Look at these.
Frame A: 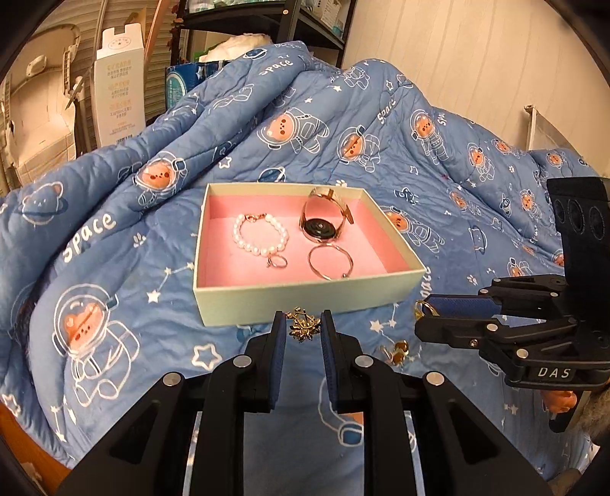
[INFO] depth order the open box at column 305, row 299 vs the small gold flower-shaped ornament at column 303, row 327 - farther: the open box
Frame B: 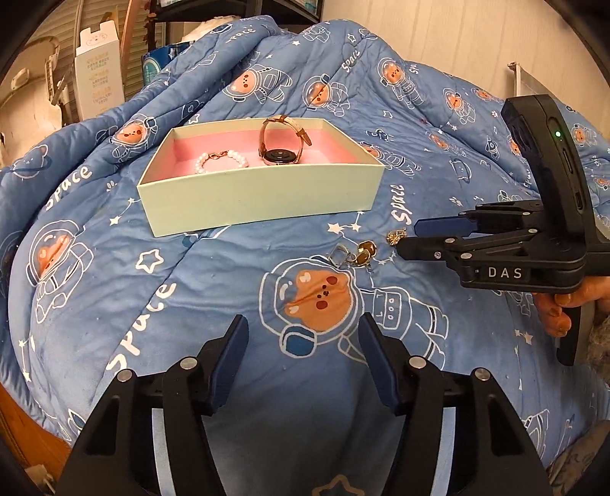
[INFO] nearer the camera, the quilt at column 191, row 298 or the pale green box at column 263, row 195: the quilt
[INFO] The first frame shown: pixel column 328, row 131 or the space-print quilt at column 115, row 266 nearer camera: the space-print quilt at column 115, row 266
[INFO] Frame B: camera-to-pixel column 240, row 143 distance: 26.8 centimeters
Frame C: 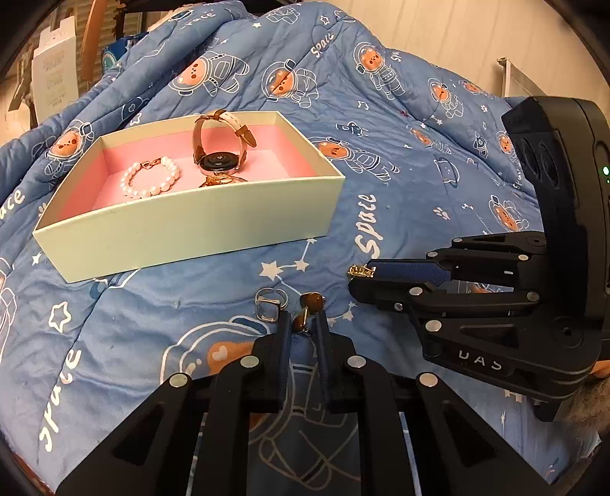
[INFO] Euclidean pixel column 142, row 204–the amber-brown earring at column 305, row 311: 10.3 centimeters
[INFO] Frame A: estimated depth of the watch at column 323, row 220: 29.1 centimeters
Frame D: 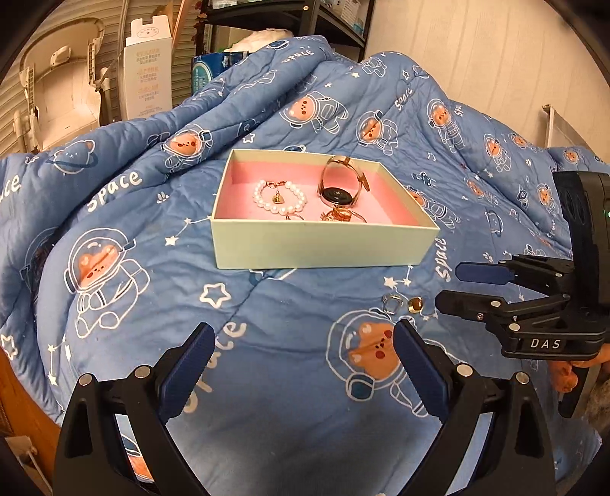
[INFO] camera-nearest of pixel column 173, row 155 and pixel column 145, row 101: pixel column 173, row 155
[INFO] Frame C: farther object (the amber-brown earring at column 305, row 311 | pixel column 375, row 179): pixel column 375, row 179
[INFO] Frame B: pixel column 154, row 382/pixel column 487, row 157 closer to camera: pixel column 154, row 382
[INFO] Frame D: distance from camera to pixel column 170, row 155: 24.5 centimeters
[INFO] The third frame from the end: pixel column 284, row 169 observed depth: 16.1 centimeters
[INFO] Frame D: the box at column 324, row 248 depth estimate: 18.7 centimeters
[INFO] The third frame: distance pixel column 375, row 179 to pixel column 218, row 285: 19.4 centimeters
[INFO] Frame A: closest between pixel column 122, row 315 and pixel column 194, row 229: pixel column 122, row 315
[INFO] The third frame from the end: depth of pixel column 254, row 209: 17.8 centimeters
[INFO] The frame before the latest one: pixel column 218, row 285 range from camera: 12.6 centimeters
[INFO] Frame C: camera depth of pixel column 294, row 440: 7.9 centimeters
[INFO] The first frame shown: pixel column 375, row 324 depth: 20.5 centimeters
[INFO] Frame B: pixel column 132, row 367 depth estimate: 9.1 centimeters
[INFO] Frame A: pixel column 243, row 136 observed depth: 33.2 centimeters
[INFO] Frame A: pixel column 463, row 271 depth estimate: 29.0 centimeters
